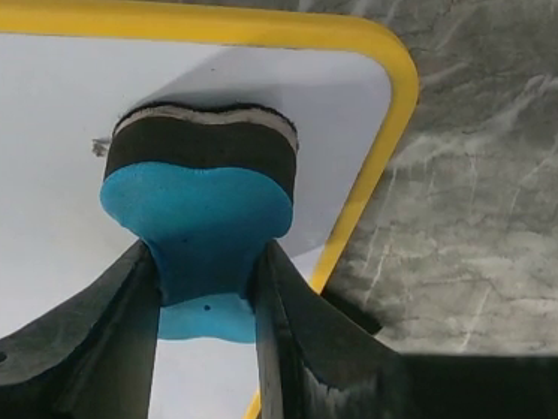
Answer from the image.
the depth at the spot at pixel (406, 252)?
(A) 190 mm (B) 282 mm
A
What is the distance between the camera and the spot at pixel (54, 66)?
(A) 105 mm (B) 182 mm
A
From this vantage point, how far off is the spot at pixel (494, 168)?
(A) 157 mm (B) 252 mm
A
